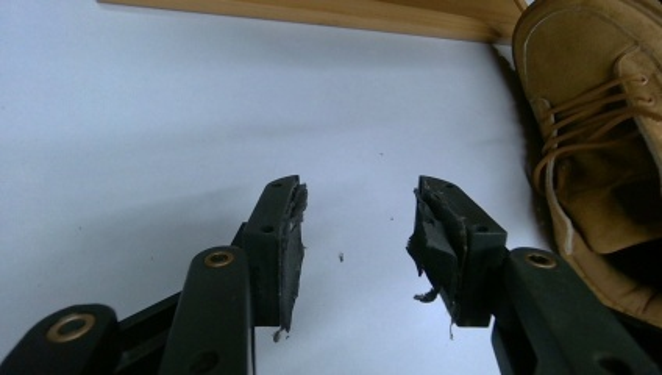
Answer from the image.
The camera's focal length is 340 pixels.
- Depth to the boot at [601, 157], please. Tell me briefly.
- 26.0 cm from the camera.
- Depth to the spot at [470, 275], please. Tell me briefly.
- 7.7 cm from the camera.
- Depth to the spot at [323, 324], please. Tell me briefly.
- 15.7 cm from the camera.
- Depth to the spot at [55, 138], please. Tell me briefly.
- 13.6 cm from the camera.
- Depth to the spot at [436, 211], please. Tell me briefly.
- 9.4 cm from the camera.
